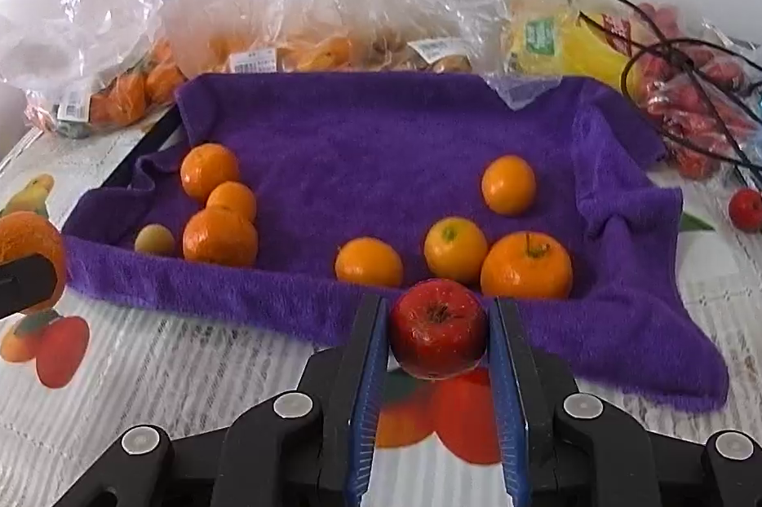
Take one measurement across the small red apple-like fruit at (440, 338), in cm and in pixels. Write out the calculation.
Actual size ≈ 2.3 cm
Edge pixels: (427, 280), (449, 377)
Size in pixels = √((449 − 427)² + (377 − 280)²) = 99 px
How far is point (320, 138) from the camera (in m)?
0.371
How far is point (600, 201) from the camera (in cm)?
25.5
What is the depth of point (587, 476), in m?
0.064
